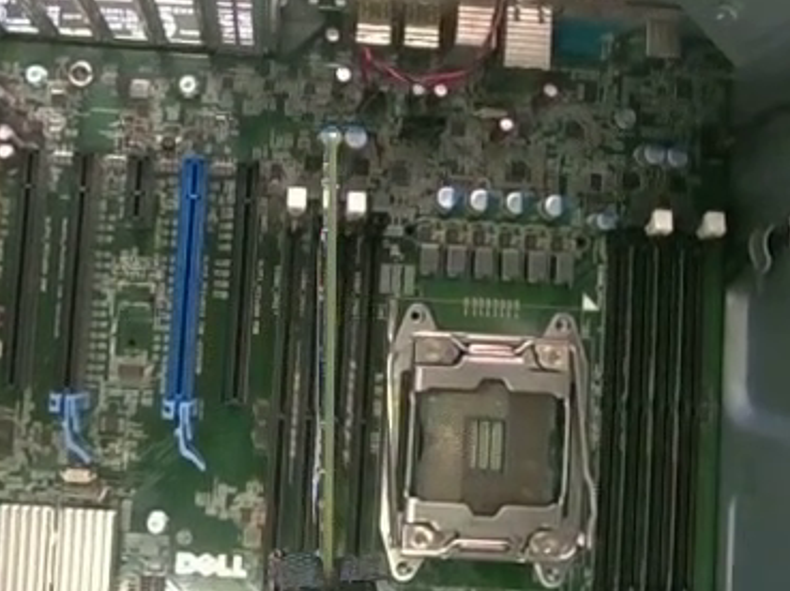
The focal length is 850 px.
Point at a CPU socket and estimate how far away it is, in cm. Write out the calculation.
Location: (487, 459)
Edges: (484, 560), (491, 335)
Span in pixels = sqrt((491 - 484)^2 + (560 - 335)^2) = 225 px
True span: about 8.3 cm
Depth = focal length * true span / span in pixels = 850 * 8.3 / 225 = 31.4 cm
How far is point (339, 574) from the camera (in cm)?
13.2
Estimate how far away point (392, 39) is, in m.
0.319
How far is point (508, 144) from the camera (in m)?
0.327
